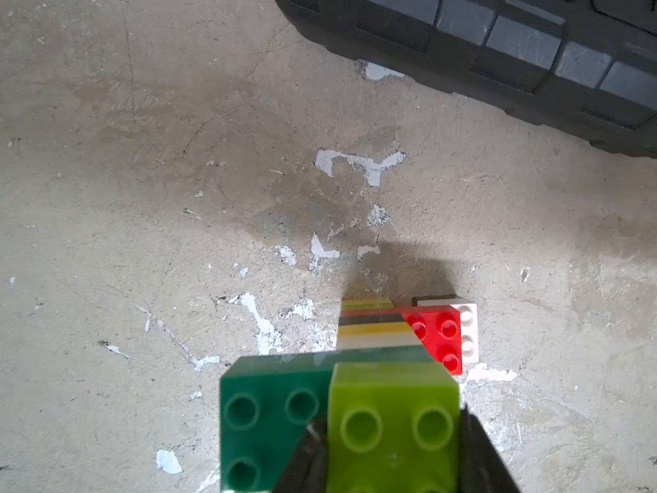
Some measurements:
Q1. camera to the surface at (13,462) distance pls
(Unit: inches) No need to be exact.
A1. The surface at (13,462) sits about 10 inches away.

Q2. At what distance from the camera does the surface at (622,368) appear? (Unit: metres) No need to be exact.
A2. About 0.23 metres.

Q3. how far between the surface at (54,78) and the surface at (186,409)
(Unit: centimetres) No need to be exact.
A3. It's about 21 centimetres.

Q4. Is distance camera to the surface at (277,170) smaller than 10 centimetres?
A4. no

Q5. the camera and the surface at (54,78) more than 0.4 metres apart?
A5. no

